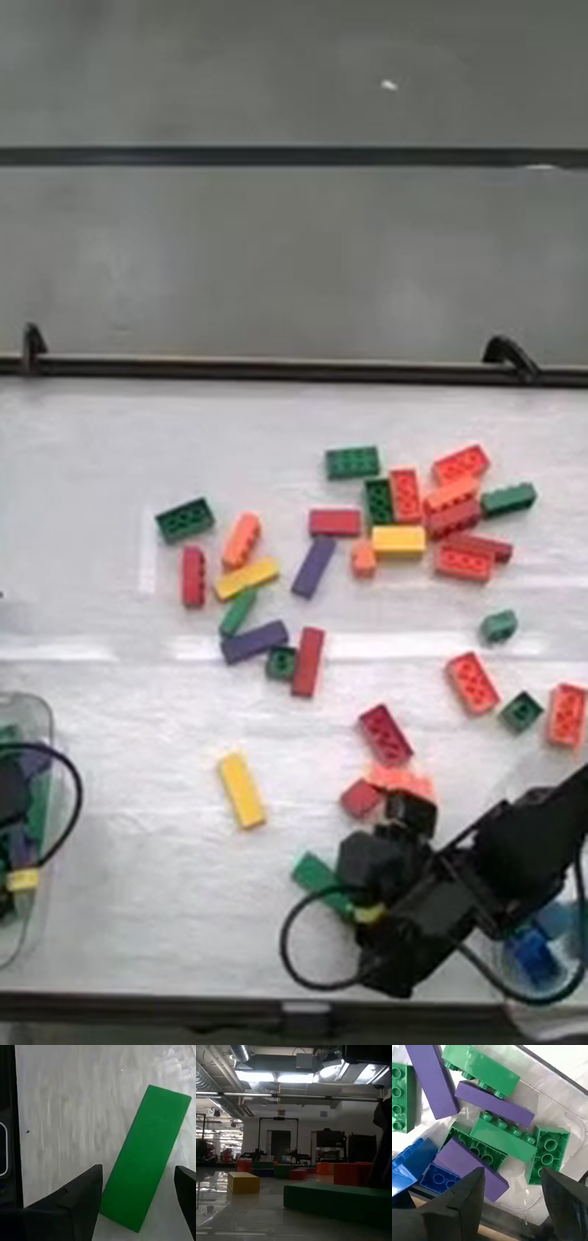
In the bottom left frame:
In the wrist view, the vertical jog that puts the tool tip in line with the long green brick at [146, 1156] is 0.009 m up.
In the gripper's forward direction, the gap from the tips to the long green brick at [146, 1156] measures 0.005 m.
